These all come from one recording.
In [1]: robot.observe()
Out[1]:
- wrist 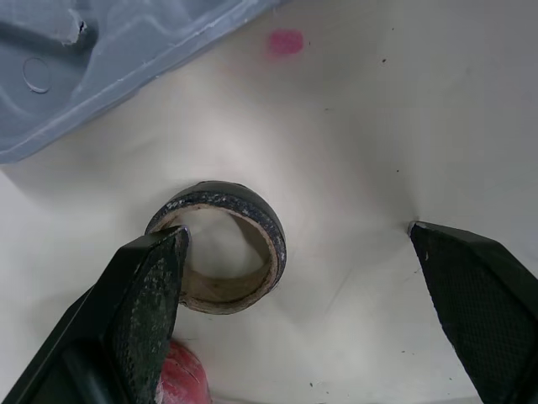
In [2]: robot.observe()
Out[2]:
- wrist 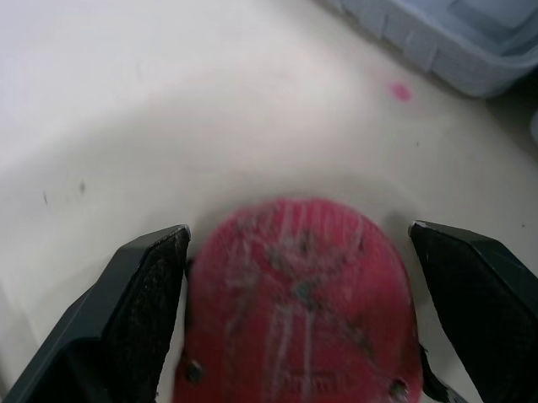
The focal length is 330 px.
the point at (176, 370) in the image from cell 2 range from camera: 7.6 cm.
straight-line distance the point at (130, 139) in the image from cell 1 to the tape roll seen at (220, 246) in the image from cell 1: 4.2 cm.
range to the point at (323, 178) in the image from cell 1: 9.5 cm.
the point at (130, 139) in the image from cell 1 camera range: 9.2 cm.
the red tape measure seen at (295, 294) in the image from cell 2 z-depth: 7.9 cm.
